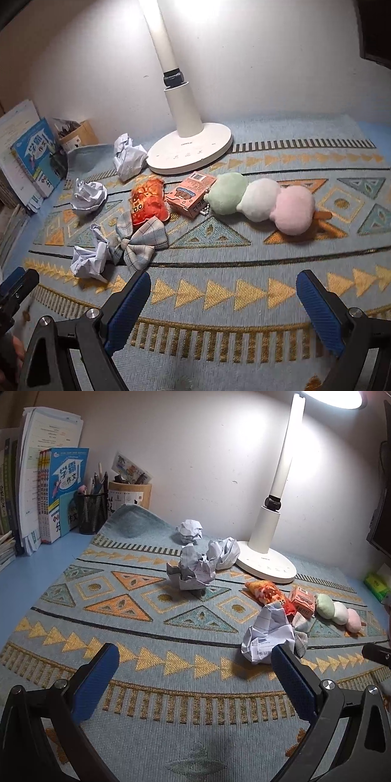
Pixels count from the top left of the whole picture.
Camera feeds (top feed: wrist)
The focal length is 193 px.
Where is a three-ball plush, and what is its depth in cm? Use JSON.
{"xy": [261, 202], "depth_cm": 18.0}
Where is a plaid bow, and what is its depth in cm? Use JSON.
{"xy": [142, 241], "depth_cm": 19.2}
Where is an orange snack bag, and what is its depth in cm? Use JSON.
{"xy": [148, 202], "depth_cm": 22.1}
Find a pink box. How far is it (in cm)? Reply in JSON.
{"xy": [190, 194], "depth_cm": 21.7}
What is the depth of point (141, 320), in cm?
14.9
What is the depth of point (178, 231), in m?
0.211
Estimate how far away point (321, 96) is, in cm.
29.9
